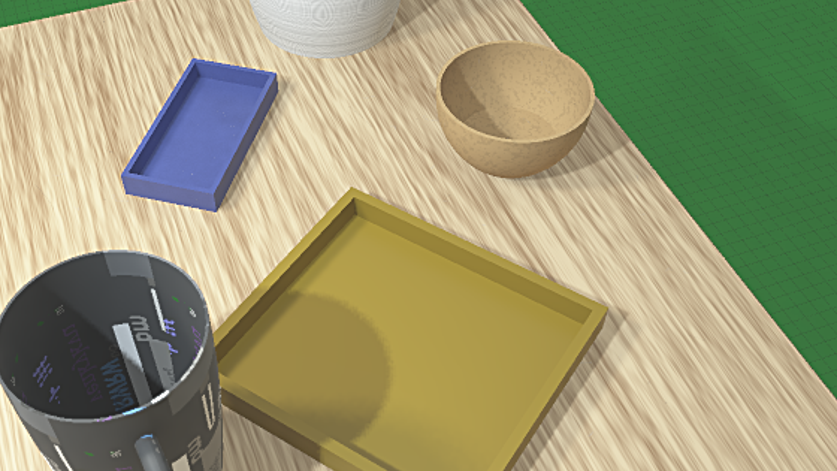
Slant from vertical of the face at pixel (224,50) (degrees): 90
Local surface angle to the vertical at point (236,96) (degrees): 90
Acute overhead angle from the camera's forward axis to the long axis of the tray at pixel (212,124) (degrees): 11
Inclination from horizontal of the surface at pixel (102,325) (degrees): 87
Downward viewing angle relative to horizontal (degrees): 48
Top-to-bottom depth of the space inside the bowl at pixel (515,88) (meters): 0.044
